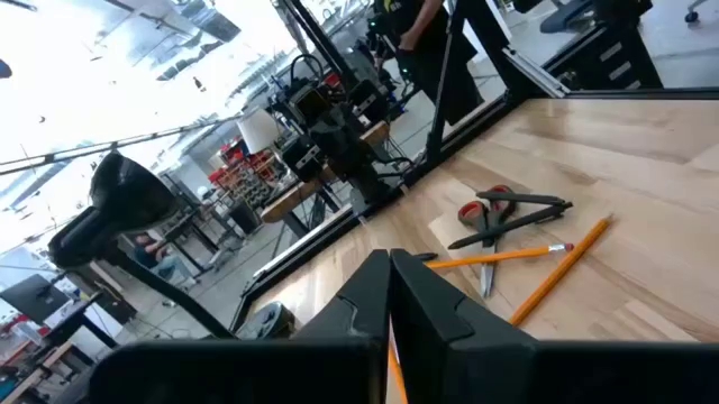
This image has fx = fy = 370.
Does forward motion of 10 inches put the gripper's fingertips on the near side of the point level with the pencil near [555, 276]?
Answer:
No.
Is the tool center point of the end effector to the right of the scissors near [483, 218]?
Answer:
No.
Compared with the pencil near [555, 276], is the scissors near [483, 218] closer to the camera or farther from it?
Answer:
Farther.
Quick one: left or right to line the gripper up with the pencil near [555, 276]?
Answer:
Right.
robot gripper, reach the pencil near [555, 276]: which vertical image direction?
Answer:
Down.
